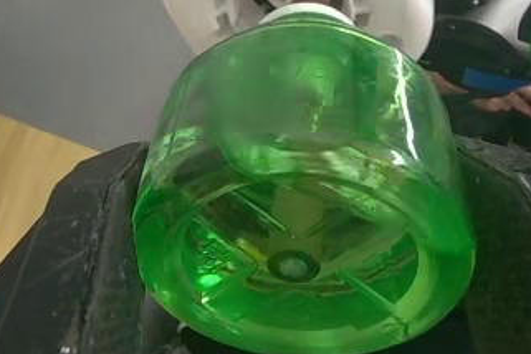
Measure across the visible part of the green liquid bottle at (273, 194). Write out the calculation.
Physical size ≈ 4.1 cm
Edge pixels: (134, 223), (455, 158)
Size in the image = √((455 − 134)² + (223 − 158)²) = 328 px
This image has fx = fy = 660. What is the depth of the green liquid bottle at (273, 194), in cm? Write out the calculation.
Distance = focal length × physical size ÷ size in the image = 660 × 4.1 ÷ 328 = 8.2 cm
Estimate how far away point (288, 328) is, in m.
0.092
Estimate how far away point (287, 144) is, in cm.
7.6
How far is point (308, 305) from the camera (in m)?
0.091
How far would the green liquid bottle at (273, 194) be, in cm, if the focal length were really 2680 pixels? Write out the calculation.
Distance = focal length × physical size ÷ size in the image = 2680 × 4.1 ÷ 328 = 33.5 cm
